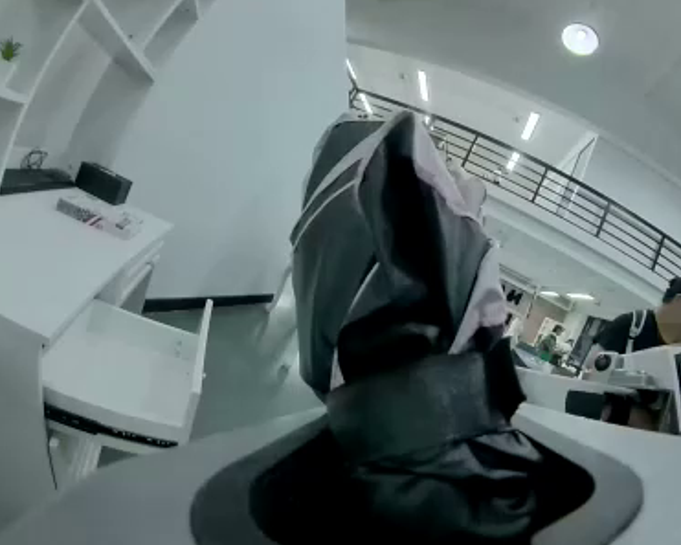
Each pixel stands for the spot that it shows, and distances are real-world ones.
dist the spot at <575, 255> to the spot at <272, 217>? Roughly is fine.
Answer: 4.4 m
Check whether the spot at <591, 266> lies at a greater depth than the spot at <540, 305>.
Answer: no
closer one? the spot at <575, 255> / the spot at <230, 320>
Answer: the spot at <230, 320>
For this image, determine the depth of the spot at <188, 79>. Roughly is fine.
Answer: 1.3 m
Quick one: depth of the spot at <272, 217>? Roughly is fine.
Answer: 2.5 m
